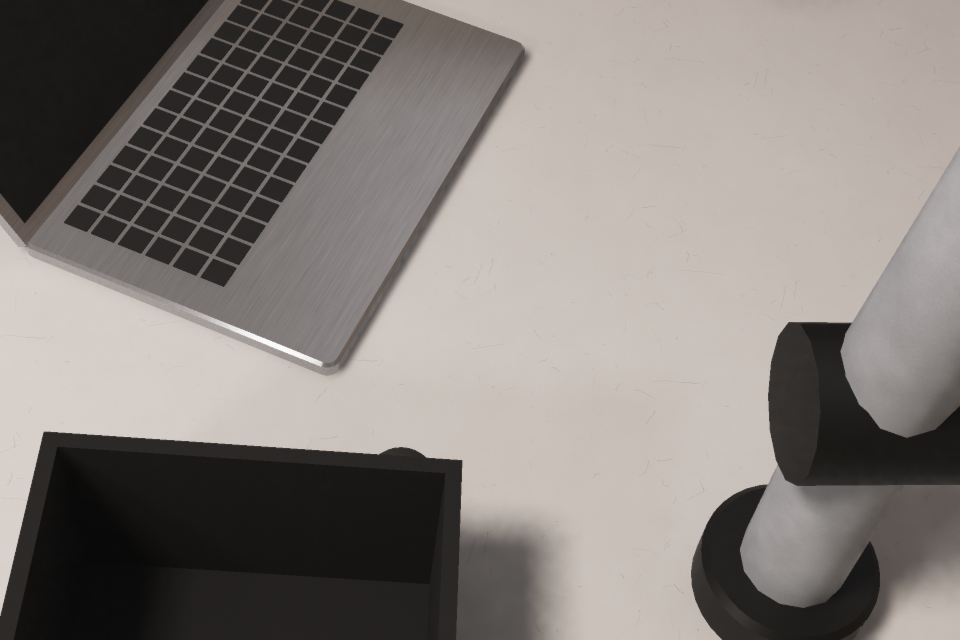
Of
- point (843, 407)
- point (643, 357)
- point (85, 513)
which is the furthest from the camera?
point (643, 357)

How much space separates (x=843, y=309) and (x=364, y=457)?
0.38 m

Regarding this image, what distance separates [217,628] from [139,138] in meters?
0.35

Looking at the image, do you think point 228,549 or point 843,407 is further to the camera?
point 228,549

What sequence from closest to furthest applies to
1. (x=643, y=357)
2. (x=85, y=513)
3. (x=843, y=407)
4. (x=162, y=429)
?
(x=843, y=407), (x=85, y=513), (x=162, y=429), (x=643, y=357)

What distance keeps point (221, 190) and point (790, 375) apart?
421 mm

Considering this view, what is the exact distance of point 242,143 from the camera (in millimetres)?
979

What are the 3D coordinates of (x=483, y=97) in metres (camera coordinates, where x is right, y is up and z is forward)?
(0.002, 0.152, 1.026)

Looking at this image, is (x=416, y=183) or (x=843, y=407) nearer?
(x=843, y=407)

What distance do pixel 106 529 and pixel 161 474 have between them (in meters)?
0.07

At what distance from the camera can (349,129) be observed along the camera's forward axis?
1.00 m

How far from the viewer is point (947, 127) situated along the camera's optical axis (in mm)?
1068

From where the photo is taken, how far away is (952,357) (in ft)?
1.95

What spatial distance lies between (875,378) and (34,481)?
382mm

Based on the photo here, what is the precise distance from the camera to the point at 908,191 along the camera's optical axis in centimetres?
102.7

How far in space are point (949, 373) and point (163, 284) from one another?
488mm

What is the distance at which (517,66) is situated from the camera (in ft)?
3.46

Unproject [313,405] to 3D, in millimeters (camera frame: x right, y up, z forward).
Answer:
(-98, -50, 879)

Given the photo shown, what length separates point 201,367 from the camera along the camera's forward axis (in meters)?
0.89

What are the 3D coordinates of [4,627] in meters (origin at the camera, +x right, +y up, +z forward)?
(-0.207, -0.134, 0.653)

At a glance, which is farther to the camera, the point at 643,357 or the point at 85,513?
the point at 643,357

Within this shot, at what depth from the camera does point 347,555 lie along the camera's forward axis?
790mm

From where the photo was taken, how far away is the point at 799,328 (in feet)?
2.21
